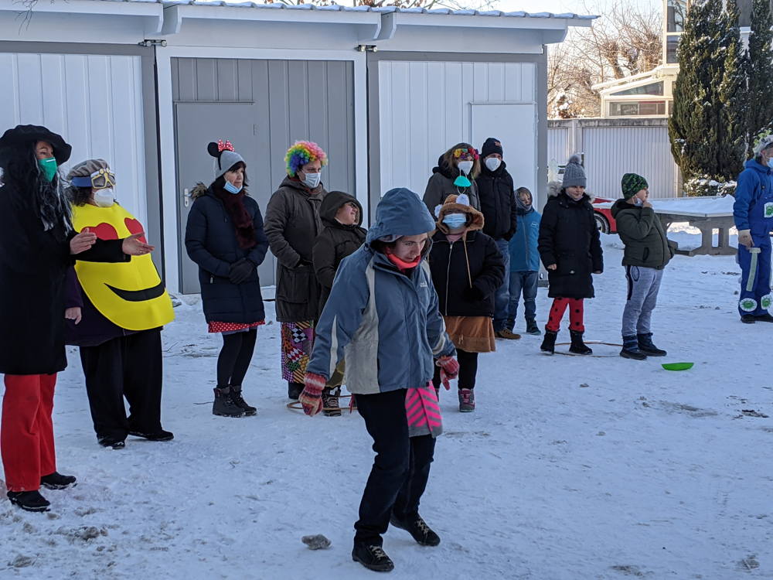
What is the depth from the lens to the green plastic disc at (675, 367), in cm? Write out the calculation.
Edges: (662, 367), (693, 365)
Real size across the line of sight ≈ 24.7 cm
Size in the image = √((693 - 662)² + (367 - 365)²) = 31 px
Focal length ≈ 1070 px
Depth = focal length · real size / size in the image = 1070 · 24.7 / 31 = 852.5 cm
